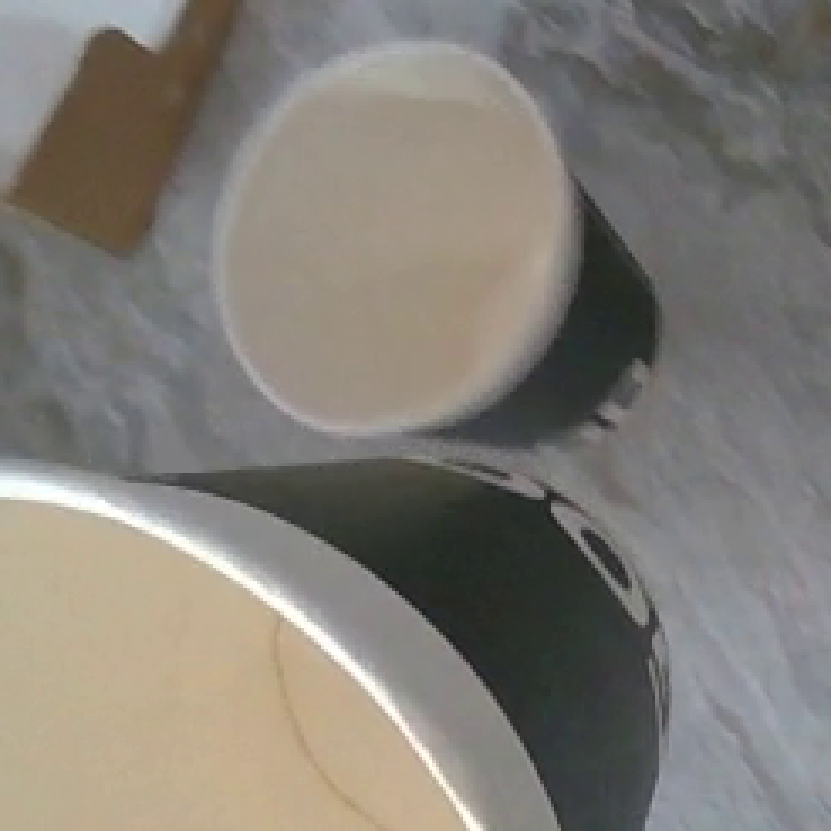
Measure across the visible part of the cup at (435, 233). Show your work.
Real size ≈ 8.6 cm
Edge pixels: (435, 45), (435, 434)
Size in pixels = 434 − 45 = 389 px
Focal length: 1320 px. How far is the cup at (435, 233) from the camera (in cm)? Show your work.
Depth = focal length × real size / size in pixels = 1320 × 8.6 / 389 = 29.2 cm
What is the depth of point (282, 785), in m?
0.170
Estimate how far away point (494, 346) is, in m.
0.276
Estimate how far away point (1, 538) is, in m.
0.122
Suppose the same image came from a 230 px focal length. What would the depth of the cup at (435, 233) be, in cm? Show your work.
Depth = focal length × real size / size in pixels = 230 × 8.6 / 389 = 5.1 cm
